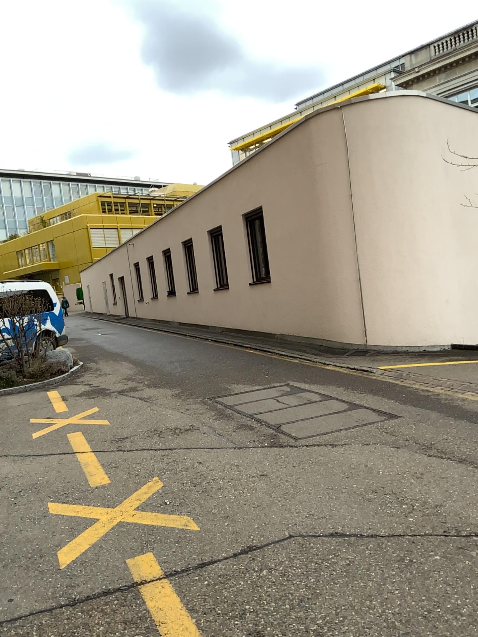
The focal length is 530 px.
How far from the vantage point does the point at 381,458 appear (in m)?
4.02

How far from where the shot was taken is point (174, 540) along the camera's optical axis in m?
3.01

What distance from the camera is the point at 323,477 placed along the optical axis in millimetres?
3740

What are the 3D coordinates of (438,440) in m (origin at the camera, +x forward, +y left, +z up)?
(4.29, -1.63, -1.05)

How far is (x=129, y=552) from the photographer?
9.55ft

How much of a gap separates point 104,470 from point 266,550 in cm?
187

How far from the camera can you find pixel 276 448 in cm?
448

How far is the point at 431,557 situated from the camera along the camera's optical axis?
2617 mm

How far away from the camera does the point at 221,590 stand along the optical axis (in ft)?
8.13

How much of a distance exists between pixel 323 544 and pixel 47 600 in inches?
55.0

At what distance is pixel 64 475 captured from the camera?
416cm

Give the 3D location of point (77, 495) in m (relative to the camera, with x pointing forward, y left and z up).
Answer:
(3.80, 1.15, -1.32)

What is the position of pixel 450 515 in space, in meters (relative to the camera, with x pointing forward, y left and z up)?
(3.04, -1.22, -1.17)

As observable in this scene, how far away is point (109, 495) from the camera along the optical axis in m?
3.76

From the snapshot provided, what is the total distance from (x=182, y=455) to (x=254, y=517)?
4.48 ft
